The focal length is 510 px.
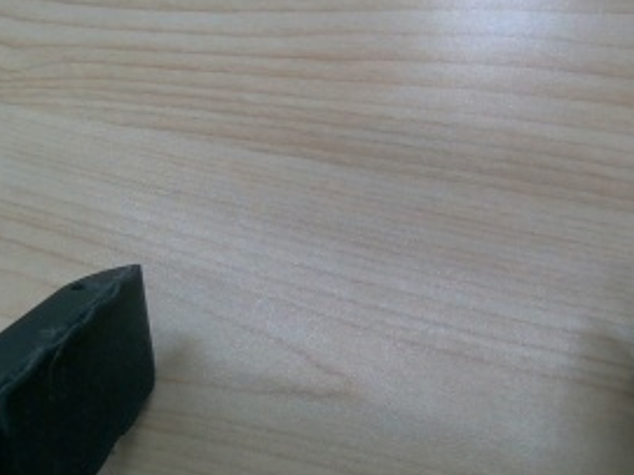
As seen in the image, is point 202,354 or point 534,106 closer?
point 202,354

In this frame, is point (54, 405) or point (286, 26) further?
point (286, 26)

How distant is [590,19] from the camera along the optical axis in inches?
5.48

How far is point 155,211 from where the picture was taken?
117 mm

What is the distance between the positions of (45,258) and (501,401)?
0.099 metres

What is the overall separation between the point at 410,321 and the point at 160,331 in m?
0.050

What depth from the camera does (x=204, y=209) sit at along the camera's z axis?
0.383ft

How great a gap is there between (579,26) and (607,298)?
82 mm

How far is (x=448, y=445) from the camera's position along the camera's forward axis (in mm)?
89

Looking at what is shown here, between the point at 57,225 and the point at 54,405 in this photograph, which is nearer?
the point at 54,405

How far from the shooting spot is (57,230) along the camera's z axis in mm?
117

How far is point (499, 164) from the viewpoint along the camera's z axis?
0.385ft

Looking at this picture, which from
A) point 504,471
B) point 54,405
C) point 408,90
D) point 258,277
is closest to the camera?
point 54,405

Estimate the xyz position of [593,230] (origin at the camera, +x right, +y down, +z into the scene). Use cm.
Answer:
(6.1, -0.2, 10.8)

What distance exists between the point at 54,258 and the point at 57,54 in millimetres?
63

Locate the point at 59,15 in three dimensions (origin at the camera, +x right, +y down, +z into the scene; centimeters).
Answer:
(-7.3, -6.3, 15.2)

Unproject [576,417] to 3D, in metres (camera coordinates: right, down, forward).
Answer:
(0.048, 0.033, 0.090)

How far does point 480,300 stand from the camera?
0.102 meters

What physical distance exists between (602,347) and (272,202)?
0.075m

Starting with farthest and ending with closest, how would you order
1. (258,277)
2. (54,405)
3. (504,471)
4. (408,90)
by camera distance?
(408,90), (258,277), (504,471), (54,405)

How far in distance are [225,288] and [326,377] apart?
28 mm

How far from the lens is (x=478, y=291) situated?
0.337ft

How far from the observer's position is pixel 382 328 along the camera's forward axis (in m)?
0.101
